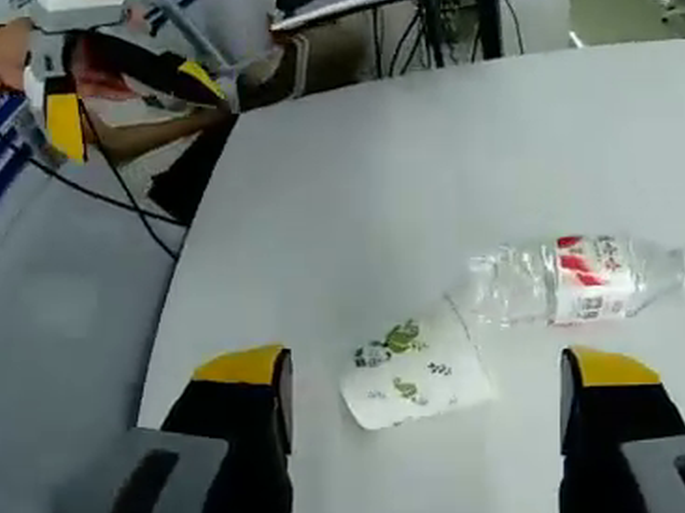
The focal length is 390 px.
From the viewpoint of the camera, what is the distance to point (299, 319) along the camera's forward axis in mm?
325

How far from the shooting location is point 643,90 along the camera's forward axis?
36.3 centimetres

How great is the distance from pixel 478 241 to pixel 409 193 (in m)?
0.093

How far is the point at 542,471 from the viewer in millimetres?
196

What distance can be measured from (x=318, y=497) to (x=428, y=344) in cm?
13.6

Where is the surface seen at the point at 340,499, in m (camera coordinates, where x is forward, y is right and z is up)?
(0.227, -0.009, -0.163)

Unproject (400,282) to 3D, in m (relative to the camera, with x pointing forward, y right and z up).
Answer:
(0.318, 0.046, -0.022)

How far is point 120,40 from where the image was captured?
24.5 cm

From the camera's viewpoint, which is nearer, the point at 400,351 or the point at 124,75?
the point at 400,351

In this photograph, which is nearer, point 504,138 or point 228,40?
point 504,138

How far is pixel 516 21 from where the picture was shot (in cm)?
148.3

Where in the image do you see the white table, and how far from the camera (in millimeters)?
[357,172], 420 millimeters

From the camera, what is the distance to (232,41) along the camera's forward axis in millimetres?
1184

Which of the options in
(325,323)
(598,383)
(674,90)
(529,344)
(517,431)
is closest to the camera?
(598,383)

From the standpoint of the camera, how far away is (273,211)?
41.9 cm

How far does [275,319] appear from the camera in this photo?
33.3 cm

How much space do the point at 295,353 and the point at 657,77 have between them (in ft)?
1.845

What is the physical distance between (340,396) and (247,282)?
14.7 centimetres

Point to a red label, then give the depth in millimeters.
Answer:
[581,277], 211 millimeters
